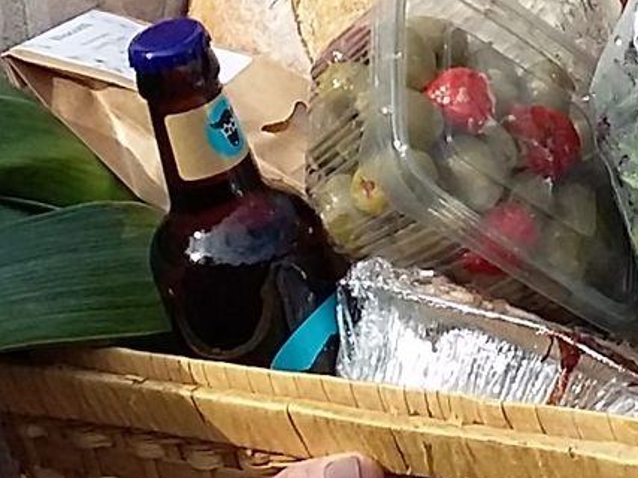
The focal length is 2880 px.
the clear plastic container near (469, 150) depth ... 104.4 centimetres
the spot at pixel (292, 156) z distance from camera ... 108.0 centimetres
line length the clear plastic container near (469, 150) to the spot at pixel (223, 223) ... 10.0 centimetres
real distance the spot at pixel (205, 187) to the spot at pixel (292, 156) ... 8.8 centimetres
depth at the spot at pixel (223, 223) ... 100.0 centimetres
